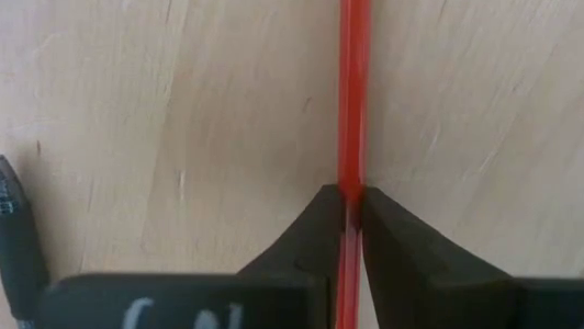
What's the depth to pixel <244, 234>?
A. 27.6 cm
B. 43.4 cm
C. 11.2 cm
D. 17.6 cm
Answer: C. 11.2 cm
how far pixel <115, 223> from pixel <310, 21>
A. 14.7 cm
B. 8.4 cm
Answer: B. 8.4 cm
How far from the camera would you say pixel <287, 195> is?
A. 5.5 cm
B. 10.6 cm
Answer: B. 10.6 cm
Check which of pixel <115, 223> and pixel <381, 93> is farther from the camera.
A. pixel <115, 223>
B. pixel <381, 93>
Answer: A. pixel <115, 223>
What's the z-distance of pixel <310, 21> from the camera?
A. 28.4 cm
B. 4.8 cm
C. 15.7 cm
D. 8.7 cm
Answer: D. 8.7 cm
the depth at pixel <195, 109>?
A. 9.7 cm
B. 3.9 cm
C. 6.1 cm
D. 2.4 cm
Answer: A. 9.7 cm
